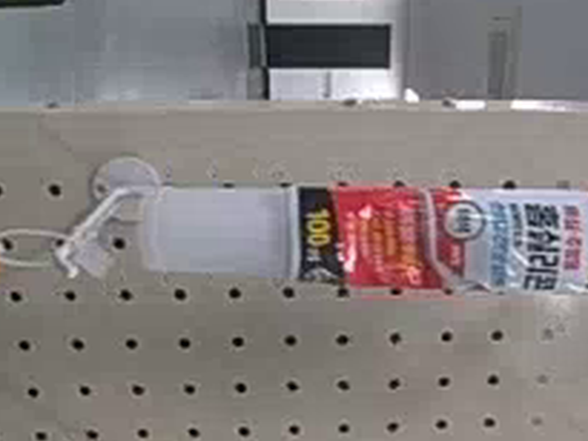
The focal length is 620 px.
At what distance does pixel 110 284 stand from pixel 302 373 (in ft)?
0.376

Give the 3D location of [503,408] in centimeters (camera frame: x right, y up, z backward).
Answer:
(12.4, -11.1, -35.3)

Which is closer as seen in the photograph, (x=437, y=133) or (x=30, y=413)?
(x=437, y=133)

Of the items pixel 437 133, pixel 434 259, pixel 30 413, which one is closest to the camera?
pixel 434 259

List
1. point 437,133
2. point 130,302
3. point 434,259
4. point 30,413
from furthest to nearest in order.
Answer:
1. point 30,413
2. point 130,302
3. point 437,133
4. point 434,259

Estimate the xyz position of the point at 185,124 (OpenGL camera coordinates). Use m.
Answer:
(-0.052, 0.047, -0.315)

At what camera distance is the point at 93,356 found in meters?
0.355

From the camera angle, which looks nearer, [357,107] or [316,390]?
[357,107]

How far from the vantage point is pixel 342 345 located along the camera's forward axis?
346 millimetres

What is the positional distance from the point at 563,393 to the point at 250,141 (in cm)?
23.1

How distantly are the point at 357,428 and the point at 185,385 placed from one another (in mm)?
102

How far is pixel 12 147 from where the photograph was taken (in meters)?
0.321

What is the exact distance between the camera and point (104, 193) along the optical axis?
1.061 ft

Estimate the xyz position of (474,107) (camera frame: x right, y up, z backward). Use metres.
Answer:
(0.091, 0.057, -0.306)

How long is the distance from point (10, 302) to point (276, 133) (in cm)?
16.9

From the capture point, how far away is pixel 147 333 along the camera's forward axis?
1.143 feet

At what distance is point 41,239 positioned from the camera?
1.099ft

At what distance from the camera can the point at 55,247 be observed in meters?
0.336

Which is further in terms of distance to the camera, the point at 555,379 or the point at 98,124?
the point at 555,379

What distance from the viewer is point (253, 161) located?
1.044 ft

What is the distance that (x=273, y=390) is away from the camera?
1.167ft

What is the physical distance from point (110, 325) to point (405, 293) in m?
0.161

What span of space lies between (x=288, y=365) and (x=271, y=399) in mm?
25
